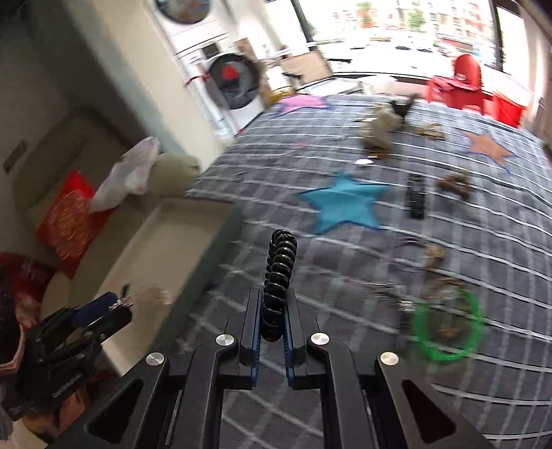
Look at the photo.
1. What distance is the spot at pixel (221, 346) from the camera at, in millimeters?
Looks like 69 mm.
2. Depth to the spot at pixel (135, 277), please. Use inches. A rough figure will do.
That's 13 in.
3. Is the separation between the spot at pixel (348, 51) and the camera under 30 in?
No
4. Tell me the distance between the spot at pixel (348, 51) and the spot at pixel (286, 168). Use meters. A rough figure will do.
Approximately 2.01 m.
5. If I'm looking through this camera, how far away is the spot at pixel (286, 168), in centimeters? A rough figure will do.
Maybe 39 cm.
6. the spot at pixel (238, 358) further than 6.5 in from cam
No
